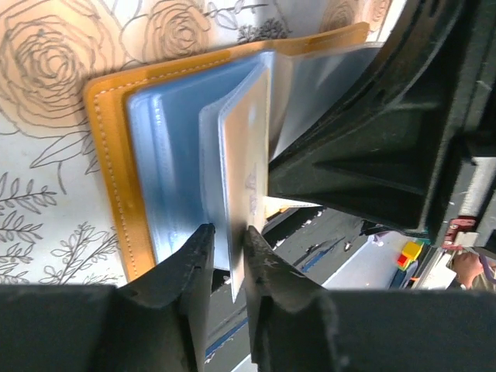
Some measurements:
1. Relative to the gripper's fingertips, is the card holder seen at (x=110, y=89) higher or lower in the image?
Higher
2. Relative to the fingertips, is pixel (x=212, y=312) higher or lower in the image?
Lower
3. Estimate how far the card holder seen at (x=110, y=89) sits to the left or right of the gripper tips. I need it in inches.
Left: 1.4 in
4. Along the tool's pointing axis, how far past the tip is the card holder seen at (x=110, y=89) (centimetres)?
0.7 cm
